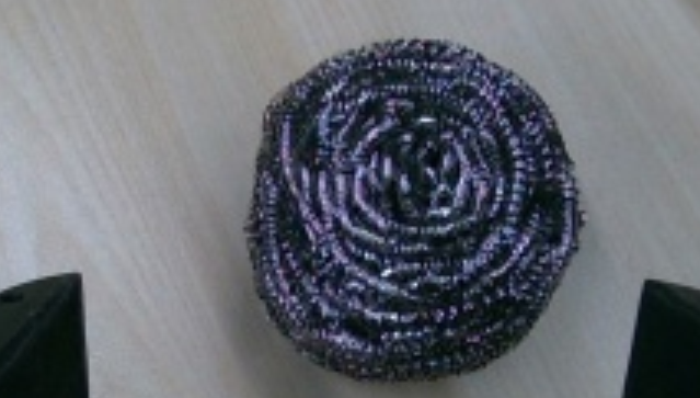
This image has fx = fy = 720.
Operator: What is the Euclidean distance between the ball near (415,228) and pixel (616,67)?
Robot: about 0.077 meters
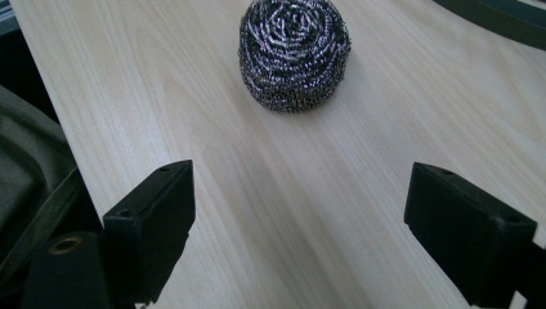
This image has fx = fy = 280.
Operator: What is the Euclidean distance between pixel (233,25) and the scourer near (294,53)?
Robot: about 0.070 meters
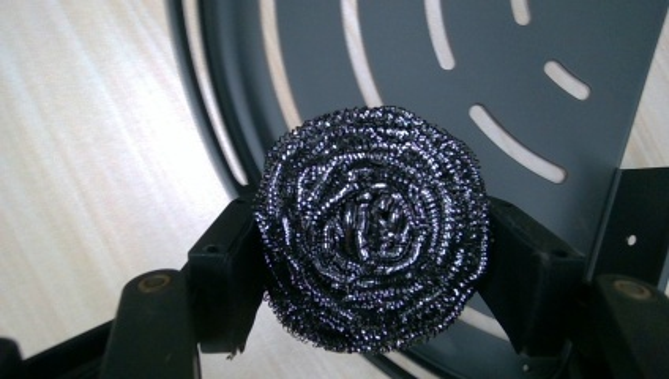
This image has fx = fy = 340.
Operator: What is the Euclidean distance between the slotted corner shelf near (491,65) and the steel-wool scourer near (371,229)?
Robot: about 0.131 meters
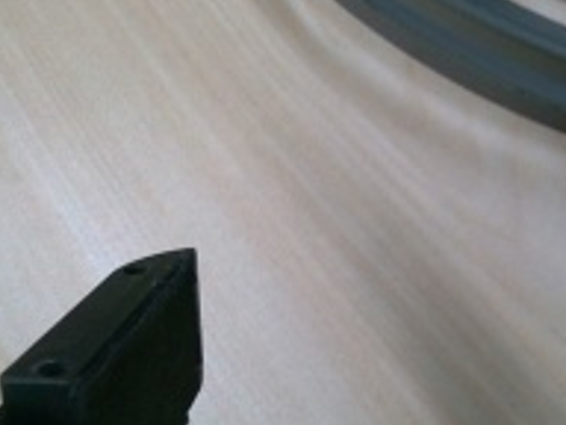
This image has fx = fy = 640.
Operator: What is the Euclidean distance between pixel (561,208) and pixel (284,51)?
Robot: about 0.086 meters
